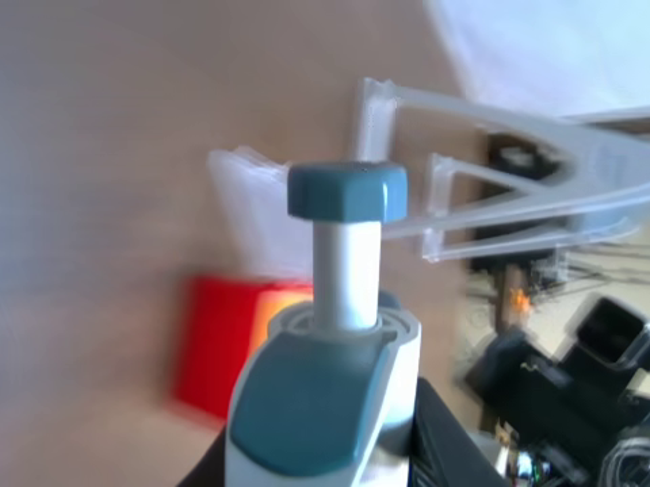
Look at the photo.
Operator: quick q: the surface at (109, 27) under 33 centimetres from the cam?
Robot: Yes.
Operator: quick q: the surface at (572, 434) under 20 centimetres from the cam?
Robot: No.
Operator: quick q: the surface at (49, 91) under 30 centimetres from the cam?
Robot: Yes.
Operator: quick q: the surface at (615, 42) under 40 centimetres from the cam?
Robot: No.
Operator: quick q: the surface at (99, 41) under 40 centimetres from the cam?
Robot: Yes.
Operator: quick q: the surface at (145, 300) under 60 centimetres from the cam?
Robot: Yes.
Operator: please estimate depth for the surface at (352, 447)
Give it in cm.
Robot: 5.8 centimetres.
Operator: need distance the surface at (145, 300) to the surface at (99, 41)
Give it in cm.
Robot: 13.4 centimetres.
